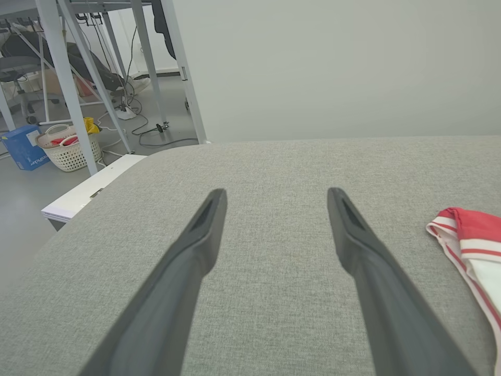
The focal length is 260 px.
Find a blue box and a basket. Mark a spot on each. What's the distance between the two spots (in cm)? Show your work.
Blue box: pixel (28, 154), depth ~ 134.0 cm
Basket: pixel (66, 155), depth ~ 125.0 cm
Gap across the image ~ 29.1 cm
Depth gap = 134.0 - 125.0 = 9.0 cm
Total distance = sqrt(gap across the image**2 + depth gap**2) = sqrt(29.1**2 + 9.0**2) = 30.5 cm
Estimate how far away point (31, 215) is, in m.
1.063
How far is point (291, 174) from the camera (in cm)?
35.1
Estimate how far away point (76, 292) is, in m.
0.236
